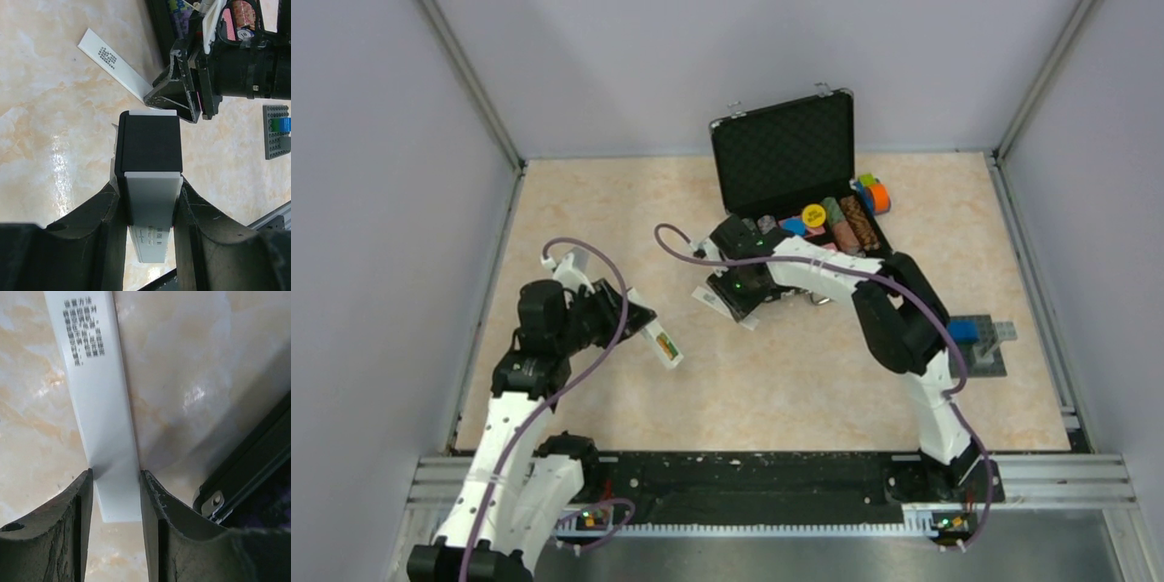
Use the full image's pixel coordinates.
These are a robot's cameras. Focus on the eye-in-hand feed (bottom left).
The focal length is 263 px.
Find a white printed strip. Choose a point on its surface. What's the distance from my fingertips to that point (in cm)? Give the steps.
Where the fingertips would meet: pixel (116, 474), depth ≈ 14.9 cm
White printed strip: pixel (97, 394), depth ≈ 13.0 cm
Forward = object depth − fingertip depth = 13.0 − 14.9 = -1.9 cm
Right of the fingertips ≈ -0.9 cm
Down from the fingertips ≈ -4.2 cm
Total distance = √(forward² + right² + down²) = √((-1.9)² + (-0.9)² + (-4.2)²) = 4.7 cm
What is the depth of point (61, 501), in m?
0.095
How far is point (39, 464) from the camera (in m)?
0.157
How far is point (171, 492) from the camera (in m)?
0.158
